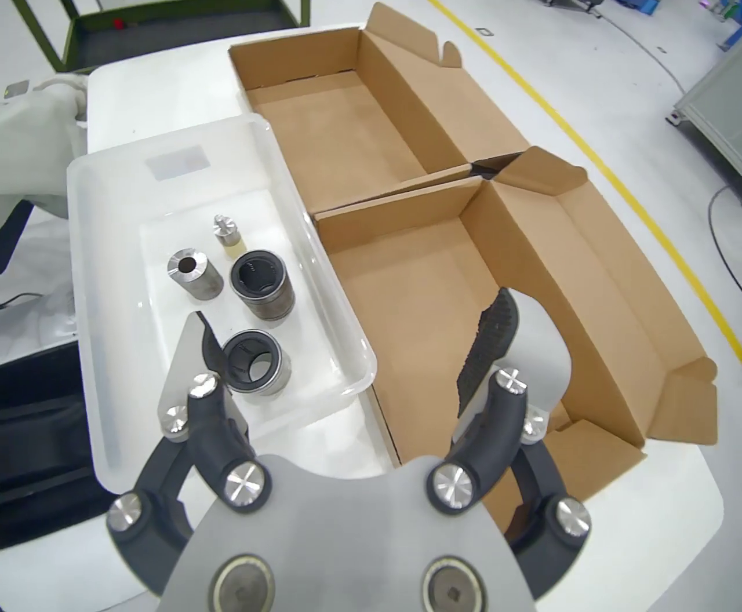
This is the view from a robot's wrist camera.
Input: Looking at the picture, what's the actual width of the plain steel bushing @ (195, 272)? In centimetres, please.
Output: approx. 3.6 cm
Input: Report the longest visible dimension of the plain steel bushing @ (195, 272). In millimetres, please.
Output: approx. 58 mm
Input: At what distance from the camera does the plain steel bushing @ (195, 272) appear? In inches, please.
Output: approx. 10.4 in
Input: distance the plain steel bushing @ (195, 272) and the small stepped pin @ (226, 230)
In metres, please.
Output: approx. 0.054 m
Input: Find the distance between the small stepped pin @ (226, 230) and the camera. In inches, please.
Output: approx. 11.4 in
